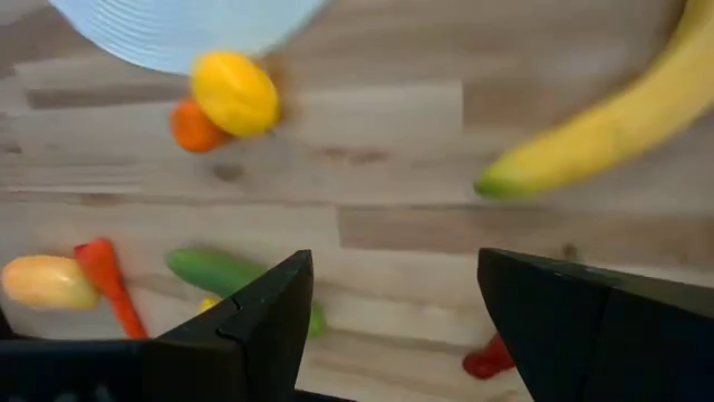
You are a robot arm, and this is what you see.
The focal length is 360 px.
Operator: So how far away from us is point [503, 98] in this picture, in centimetres? Just the number.
Robot: 23.8
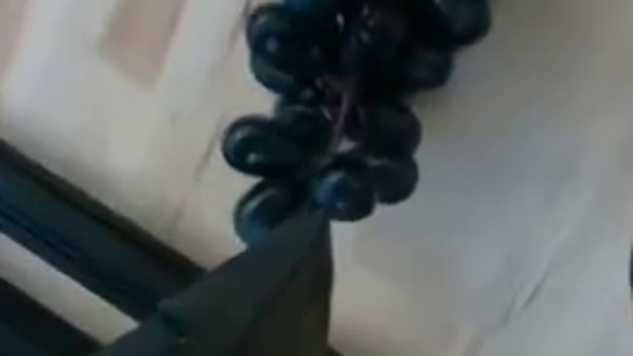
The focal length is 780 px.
Operator: So how far away from us is point [273, 159] in this picture, in centimetres? Just the number.
Robot: 22.3
